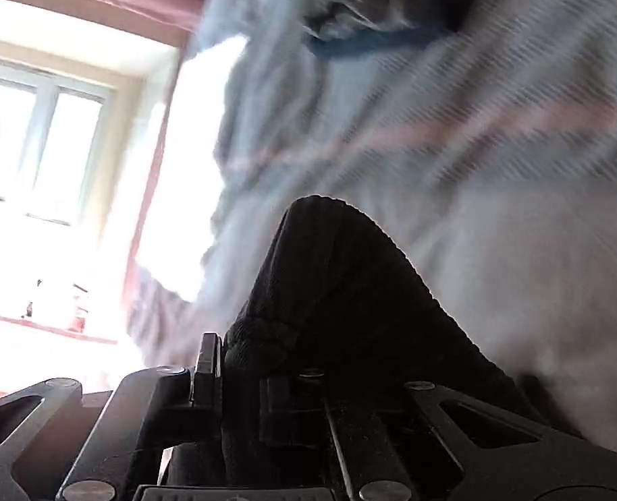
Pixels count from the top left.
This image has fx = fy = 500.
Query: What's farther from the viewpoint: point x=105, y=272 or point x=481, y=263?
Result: point x=105, y=272
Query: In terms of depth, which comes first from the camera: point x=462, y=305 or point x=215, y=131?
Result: point x=462, y=305
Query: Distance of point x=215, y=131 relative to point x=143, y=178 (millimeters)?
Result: 1015 millimetres
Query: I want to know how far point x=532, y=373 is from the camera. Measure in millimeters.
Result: 327 millimetres
